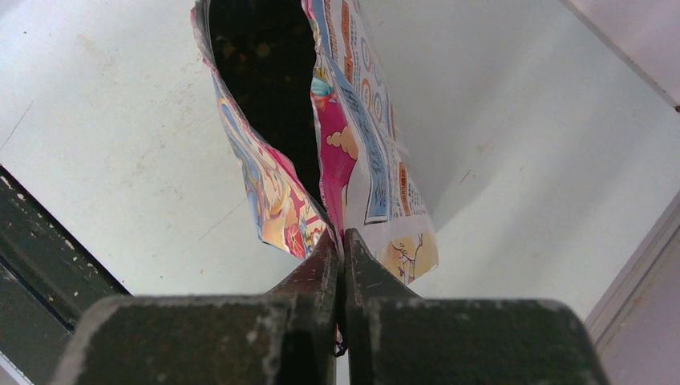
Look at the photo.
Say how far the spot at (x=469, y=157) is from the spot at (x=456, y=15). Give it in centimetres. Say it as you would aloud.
Twenty-one centimetres
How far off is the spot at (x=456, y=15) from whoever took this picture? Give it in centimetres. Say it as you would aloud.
Forty-nine centimetres
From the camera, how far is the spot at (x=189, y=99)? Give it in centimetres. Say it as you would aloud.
Forty-three centimetres
